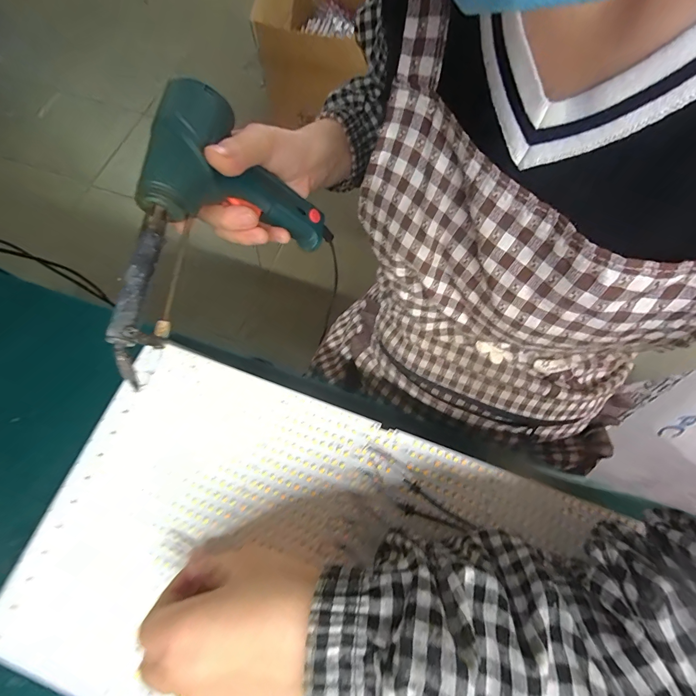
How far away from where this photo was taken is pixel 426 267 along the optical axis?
0.24 m

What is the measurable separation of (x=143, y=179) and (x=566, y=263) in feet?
0.80

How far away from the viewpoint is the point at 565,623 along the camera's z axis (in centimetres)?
14.7

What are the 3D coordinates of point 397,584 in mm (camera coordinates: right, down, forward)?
(24, 115, 163)

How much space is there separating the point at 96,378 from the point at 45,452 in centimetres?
7.5

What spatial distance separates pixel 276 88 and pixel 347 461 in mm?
1260

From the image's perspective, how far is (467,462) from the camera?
0.872 feet

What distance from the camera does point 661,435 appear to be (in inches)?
19.44

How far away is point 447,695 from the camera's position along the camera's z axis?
12.7 centimetres

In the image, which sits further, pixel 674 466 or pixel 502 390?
pixel 674 466

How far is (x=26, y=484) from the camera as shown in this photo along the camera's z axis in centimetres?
28.5

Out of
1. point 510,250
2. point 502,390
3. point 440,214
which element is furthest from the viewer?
point 502,390

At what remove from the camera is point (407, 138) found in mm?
214

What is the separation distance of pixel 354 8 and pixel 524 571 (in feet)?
5.36

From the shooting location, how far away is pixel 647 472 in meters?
0.44

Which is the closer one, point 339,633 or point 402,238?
point 339,633

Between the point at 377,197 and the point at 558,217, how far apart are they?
117 millimetres

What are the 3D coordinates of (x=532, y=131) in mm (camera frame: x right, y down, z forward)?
(91, -107, 167)

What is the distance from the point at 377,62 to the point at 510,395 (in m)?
0.34

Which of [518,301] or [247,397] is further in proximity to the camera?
[247,397]

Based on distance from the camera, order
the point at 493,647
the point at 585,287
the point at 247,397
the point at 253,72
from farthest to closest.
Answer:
the point at 253,72 → the point at 247,397 → the point at 585,287 → the point at 493,647

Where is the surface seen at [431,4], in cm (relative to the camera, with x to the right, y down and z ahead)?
(4.5, -18.4, 18.0)

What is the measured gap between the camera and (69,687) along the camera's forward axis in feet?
0.73
